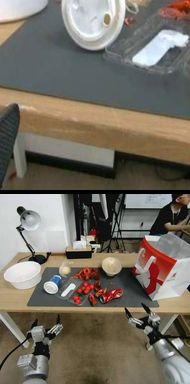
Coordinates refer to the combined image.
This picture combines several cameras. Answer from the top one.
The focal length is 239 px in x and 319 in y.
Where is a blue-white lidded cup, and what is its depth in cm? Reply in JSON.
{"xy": [93, 5], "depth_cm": 31.7}
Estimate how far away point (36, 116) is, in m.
0.243
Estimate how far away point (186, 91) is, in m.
0.267
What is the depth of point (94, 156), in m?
1.191
